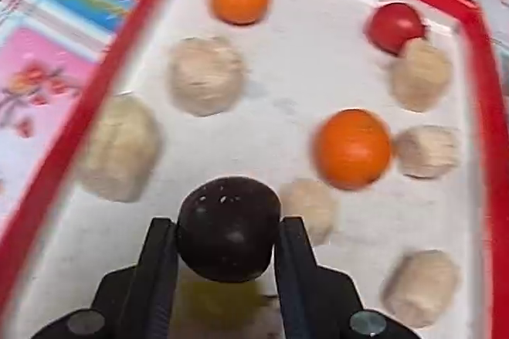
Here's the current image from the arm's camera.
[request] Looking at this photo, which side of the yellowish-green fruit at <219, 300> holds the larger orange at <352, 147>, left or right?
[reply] right
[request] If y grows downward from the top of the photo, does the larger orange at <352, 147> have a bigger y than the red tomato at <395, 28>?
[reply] yes
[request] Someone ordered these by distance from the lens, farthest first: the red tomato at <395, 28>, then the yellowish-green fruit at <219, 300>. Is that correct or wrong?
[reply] correct
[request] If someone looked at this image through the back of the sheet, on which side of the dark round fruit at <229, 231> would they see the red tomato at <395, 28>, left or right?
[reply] left
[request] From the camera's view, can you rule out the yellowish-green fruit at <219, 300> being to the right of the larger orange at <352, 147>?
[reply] yes
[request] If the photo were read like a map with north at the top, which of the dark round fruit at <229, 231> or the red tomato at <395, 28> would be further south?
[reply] the dark round fruit
